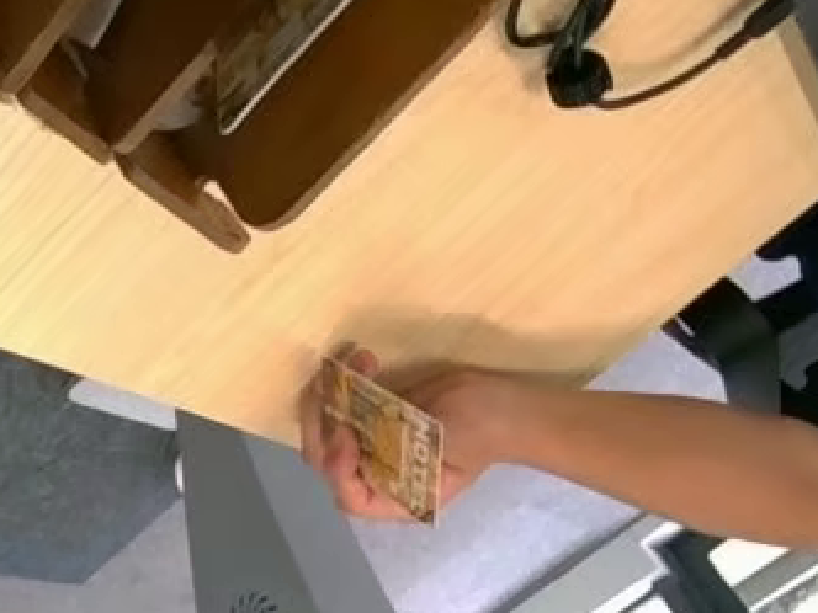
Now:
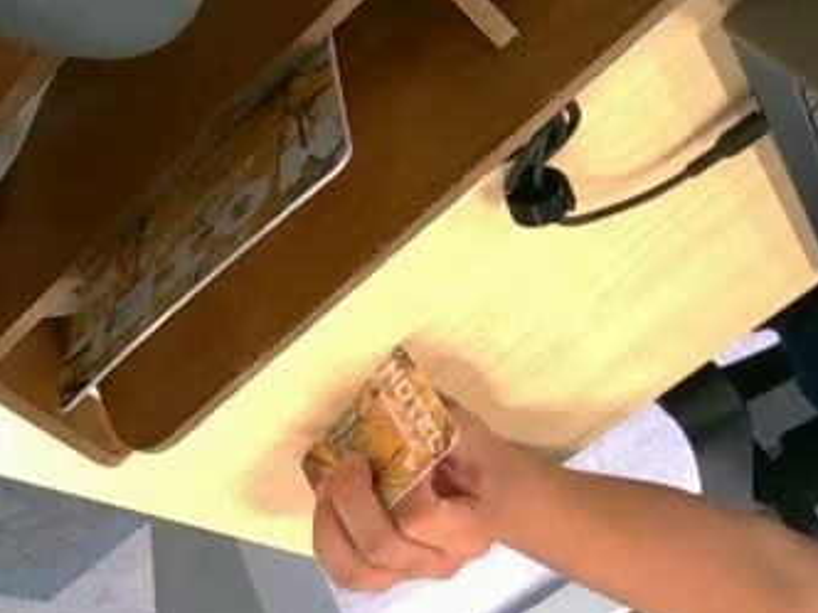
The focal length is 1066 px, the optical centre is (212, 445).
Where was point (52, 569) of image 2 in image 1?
[83, 552]
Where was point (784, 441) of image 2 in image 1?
[809, 374]
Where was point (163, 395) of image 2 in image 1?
[282, 175]
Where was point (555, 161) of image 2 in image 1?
[593, 43]
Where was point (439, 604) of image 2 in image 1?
[467, 580]
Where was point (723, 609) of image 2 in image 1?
[763, 507]
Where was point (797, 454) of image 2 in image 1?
out of view
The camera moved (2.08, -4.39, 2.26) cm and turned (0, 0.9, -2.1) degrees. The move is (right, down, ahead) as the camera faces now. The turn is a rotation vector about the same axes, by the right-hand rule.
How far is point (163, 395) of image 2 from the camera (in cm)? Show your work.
Match in image 1: (282, 175)
Lens distortion: small
Without the rotation = (282, 175) rotated by (0, -0.9, 2.1) degrees = (275, 178)
Disparity in y = 178 − 395 = -217 px
Pixels from centre = 178 − 445 = -267 px
Depth = (focal length × move down − pixels from centre × move ahead) ÷ disparity = (1066 × (-4.39) − (-267) × 2.26) ÷ (-217) = (-4679.74 − (-603.42)) ÷ (-217) = -4076.32 ÷ (-217) = 18.8 cm
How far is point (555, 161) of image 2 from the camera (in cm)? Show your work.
Match in image 1: (593, 43)
Lens distortion: small
Without the rotation = (593, 43) rotated by (0, -0.9, 2.1) degrees = (589, 59)
Disparity in y = 59 − 161 = -102 px
Pixels from centre = 59 − 445 = -386 px
Depth = (focal length × move down − pixels from centre × move ahead) ÷ disparity = (1066 × (-4.39) − (-386) × 2.26) ÷ (-102) = (-4679.74 − (-872.36)) ÷ (-102) = -3807.38 ÷ (-102) = 37.3 cm
